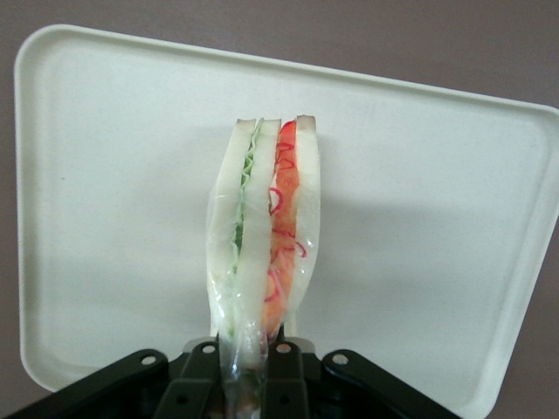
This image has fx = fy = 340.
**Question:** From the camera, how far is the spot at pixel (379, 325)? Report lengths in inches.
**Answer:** It's roughly 10.6 inches from the lens.

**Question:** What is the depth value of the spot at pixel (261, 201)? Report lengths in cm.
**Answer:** Close to 13.8 centimeters.

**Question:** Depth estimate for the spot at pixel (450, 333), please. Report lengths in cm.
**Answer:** 27.3 centimeters or so.

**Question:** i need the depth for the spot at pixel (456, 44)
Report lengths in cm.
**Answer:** 22.6 centimeters.

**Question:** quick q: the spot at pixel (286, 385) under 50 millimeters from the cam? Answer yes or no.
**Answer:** No.

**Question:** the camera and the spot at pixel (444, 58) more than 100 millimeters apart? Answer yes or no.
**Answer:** Yes.

